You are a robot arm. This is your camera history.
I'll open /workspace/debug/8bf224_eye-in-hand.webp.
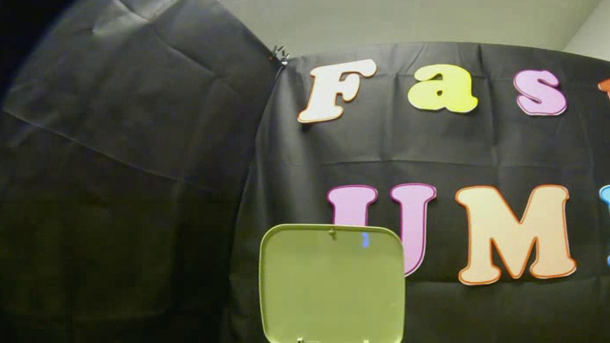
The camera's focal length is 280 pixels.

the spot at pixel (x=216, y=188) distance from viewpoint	89.7 cm
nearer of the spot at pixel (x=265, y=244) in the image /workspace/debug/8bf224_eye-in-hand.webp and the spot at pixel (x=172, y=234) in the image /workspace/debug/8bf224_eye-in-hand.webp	the spot at pixel (x=265, y=244) in the image /workspace/debug/8bf224_eye-in-hand.webp
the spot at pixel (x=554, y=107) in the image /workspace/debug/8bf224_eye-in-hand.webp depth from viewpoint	60.3 cm
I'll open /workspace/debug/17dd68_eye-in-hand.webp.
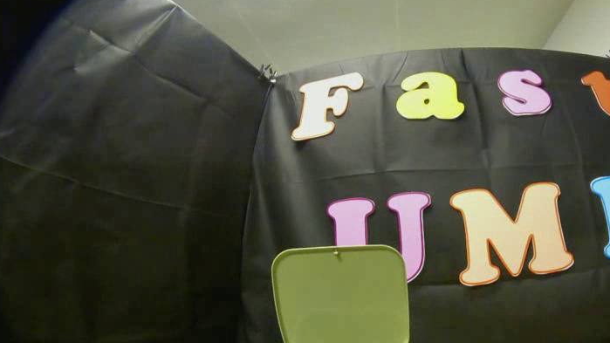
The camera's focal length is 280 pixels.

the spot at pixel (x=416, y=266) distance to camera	67.0 cm
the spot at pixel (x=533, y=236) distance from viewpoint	53.3 cm
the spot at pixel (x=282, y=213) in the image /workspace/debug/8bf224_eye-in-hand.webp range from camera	90.9 cm
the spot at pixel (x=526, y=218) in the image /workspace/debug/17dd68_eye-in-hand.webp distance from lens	56.3 cm
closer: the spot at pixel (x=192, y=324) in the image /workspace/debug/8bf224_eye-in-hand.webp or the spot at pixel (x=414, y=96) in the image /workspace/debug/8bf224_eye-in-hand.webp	the spot at pixel (x=192, y=324) in the image /workspace/debug/8bf224_eye-in-hand.webp
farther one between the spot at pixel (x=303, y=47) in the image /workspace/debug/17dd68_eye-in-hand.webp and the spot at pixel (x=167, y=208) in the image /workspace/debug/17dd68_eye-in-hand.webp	the spot at pixel (x=303, y=47) in the image /workspace/debug/17dd68_eye-in-hand.webp
